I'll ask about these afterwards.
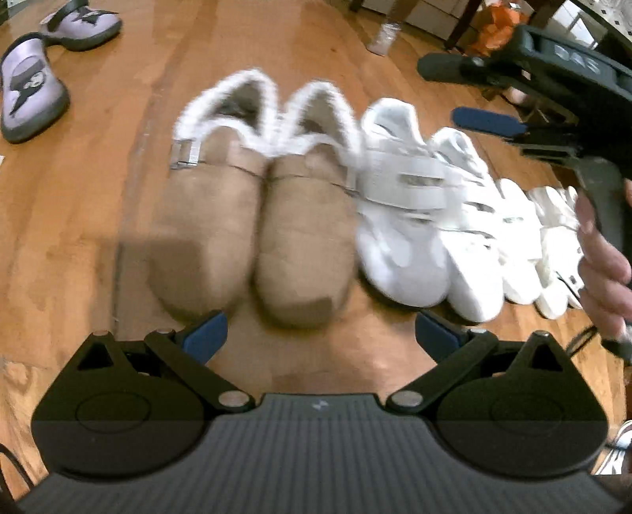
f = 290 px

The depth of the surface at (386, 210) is 274 millimeters.
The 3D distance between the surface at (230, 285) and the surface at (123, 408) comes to 156 millimeters.
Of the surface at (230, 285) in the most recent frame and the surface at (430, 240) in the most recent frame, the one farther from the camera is the surface at (430, 240) in the most recent frame.
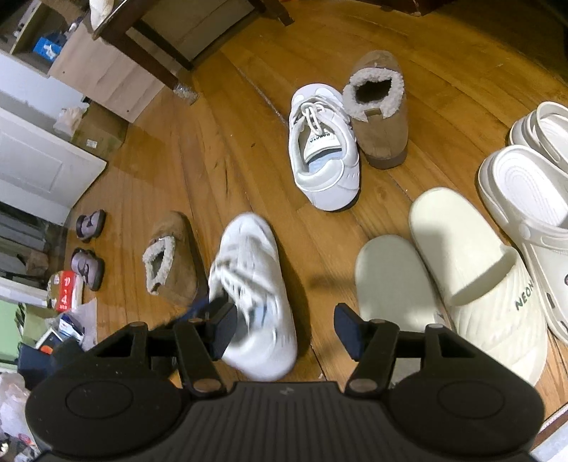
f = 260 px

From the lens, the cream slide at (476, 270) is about 217 millimeters away.
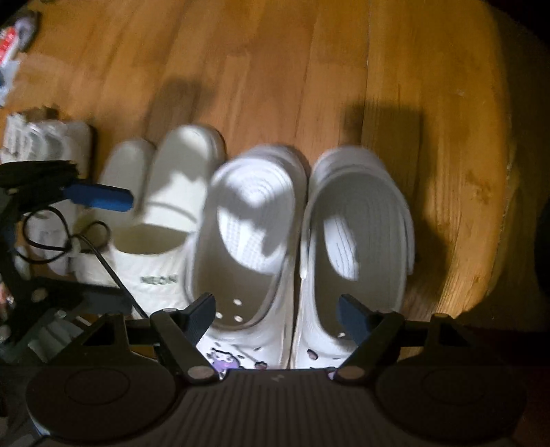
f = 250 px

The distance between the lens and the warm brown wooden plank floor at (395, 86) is 321 millimeters.
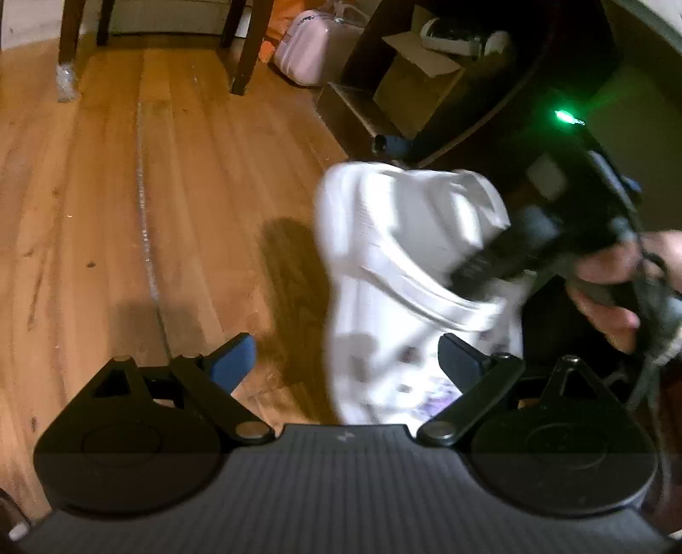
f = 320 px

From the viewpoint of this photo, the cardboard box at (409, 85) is 603 millimeters away.
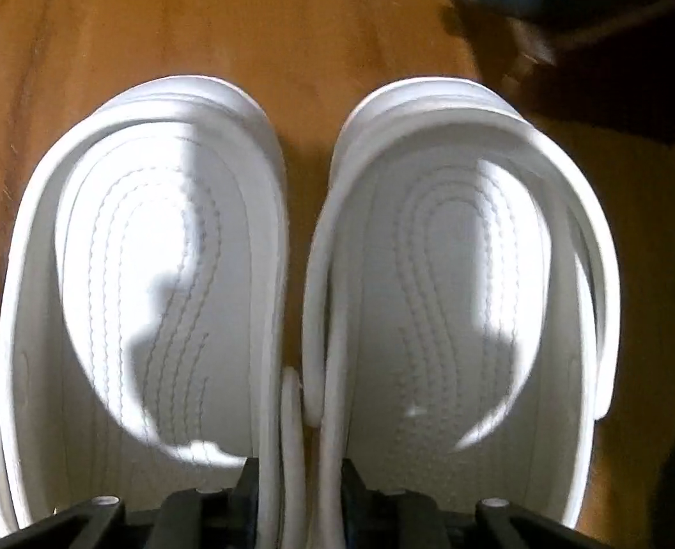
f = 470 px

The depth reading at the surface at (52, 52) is 397 millimeters.
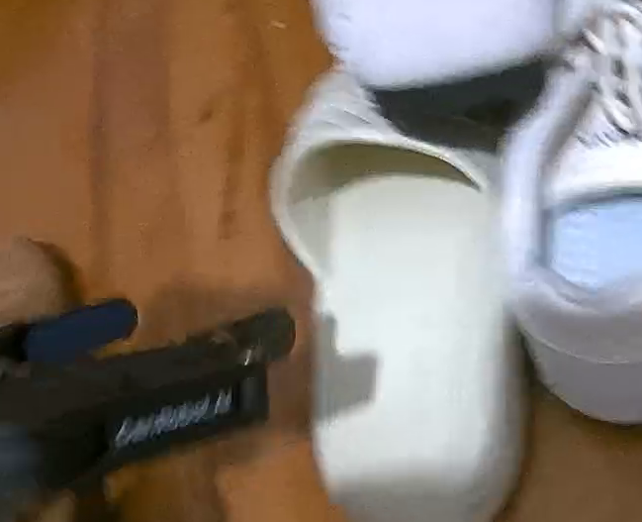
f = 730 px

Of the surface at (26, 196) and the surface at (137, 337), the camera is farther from the surface at (26, 196).
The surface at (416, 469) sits 265 millimeters from the camera.
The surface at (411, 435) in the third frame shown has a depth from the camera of 33 millimeters.
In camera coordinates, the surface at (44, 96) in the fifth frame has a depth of 379 millimeters.
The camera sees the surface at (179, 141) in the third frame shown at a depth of 367 millimeters.
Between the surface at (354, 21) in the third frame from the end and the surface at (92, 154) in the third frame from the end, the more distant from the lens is the surface at (354, 21) in the third frame from the end.
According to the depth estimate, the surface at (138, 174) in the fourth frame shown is 399 millimeters from the camera.
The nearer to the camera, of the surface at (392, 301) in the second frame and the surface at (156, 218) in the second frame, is the surface at (392, 301) in the second frame.
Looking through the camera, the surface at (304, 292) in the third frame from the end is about 430 millimeters away.
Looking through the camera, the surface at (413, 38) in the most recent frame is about 224 millimeters away.
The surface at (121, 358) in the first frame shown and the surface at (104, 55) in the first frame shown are 574 millimeters apart.
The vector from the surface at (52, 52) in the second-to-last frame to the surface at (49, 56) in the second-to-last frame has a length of 7 millimeters.
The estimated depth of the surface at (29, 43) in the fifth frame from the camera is 398 millimeters.
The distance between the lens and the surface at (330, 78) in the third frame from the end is 749 millimeters.
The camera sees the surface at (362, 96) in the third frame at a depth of 335 millimeters.
